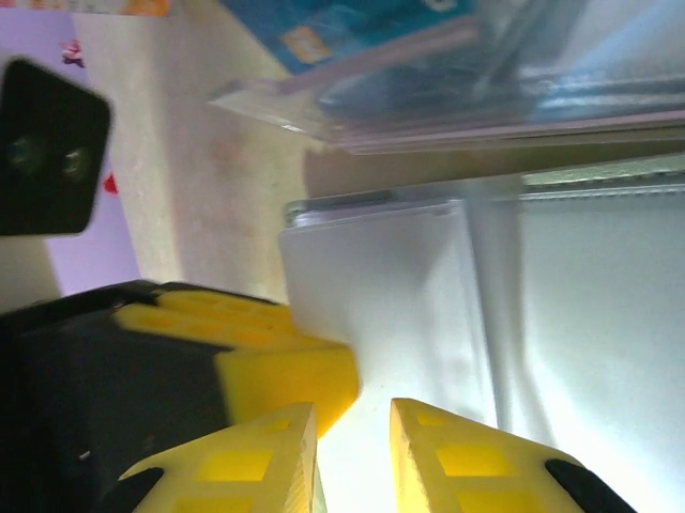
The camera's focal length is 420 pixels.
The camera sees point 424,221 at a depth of ninety-nine millimetres.
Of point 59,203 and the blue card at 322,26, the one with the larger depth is point 59,203.
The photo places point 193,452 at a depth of sixty-eight millimetres.
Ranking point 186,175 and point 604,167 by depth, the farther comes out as point 186,175.
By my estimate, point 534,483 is fifty-eight millimetres from the camera.
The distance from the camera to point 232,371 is eighty-eight millimetres.
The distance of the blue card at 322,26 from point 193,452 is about eighty-three millimetres.
